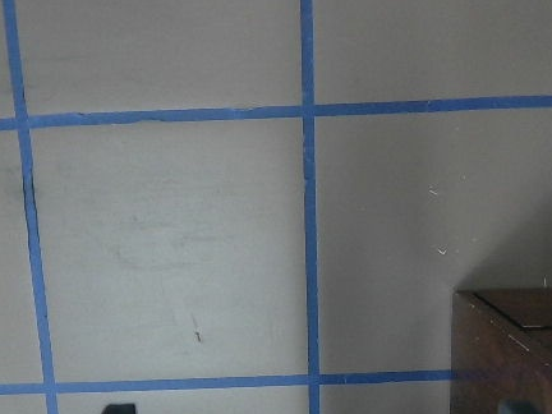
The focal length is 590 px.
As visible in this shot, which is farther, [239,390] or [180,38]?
[239,390]

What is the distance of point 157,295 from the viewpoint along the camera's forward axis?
0.489m

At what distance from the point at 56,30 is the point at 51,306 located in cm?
22.2

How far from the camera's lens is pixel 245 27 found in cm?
46.7

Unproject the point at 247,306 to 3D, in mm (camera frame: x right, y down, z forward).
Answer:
(-24, 83, 491)

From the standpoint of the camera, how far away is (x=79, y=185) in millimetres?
479

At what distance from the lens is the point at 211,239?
19.08 inches

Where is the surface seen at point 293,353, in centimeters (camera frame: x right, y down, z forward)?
(1.5, 12.5, 49.6)

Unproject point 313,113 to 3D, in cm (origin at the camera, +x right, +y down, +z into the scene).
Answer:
(3.0, -7.4, 47.3)

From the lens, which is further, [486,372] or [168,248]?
[168,248]

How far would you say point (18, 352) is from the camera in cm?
49.2

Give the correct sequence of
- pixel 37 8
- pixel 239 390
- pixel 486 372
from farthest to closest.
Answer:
pixel 239 390 > pixel 37 8 > pixel 486 372

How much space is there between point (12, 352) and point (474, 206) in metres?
0.405

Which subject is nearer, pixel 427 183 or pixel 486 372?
pixel 486 372

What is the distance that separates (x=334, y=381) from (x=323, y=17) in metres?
0.299

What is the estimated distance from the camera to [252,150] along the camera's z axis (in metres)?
0.477

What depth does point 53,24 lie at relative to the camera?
466 mm

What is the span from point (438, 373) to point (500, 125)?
0.213m

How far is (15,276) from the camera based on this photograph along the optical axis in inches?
19.13

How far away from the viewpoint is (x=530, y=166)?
48.2 centimetres

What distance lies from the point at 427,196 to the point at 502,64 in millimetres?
117

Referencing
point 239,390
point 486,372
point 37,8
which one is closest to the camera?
point 486,372

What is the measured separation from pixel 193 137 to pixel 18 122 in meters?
0.140
